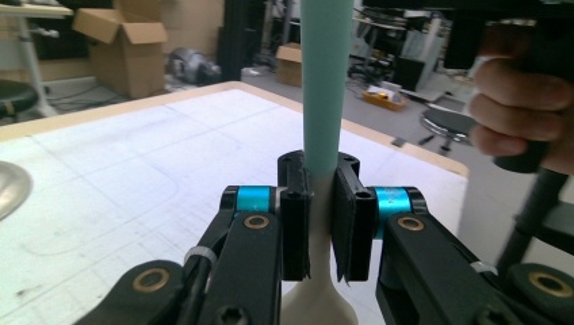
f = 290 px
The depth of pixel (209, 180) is thirty-six centimetres.
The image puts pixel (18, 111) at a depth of ninety-two centimetres.
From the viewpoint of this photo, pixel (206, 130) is forty-seven centimetres away.
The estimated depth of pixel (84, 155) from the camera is thirty-seven centimetres.
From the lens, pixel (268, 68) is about three hundred fifty-one centimetres away.
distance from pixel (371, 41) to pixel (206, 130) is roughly four hundred four centimetres
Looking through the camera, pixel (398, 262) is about six centimetres away.
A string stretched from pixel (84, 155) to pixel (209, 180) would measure sixteen centimetres.
